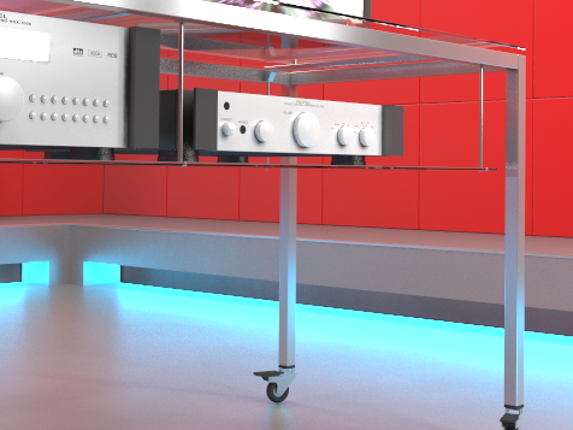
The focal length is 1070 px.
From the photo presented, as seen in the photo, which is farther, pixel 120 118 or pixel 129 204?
pixel 129 204

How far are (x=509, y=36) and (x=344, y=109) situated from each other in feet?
8.42

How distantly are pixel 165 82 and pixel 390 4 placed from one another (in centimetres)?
139

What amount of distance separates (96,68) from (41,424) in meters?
0.99

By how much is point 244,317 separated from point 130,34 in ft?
7.61

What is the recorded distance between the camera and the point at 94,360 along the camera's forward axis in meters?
2.66

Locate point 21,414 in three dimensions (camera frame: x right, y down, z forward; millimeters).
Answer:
(-510, 383, 2066)

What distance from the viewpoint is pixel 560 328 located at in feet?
10.5

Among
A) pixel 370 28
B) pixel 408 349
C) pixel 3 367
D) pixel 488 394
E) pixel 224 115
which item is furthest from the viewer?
pixel 408 349

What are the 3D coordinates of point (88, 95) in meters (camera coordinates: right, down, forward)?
(-0.22, -0.14, 1.20)

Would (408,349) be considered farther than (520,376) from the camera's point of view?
Yes

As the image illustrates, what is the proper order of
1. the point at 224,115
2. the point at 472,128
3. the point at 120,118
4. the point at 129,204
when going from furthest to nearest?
the point at 129,204
the point at 472,128
the point at 224,115
the point at 120,118

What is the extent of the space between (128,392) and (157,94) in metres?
1.17

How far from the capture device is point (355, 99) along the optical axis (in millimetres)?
4442

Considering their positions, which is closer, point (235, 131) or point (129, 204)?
point (235, 131)

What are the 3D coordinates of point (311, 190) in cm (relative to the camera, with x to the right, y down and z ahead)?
(11, -11, 462)

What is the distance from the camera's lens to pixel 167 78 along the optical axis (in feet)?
17.1

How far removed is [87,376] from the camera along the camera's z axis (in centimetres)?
246

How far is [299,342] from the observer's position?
9.80 feet

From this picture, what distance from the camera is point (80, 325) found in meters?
3.26

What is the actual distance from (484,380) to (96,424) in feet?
3.08

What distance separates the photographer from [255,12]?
4.39 ft

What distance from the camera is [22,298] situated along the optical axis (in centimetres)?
395
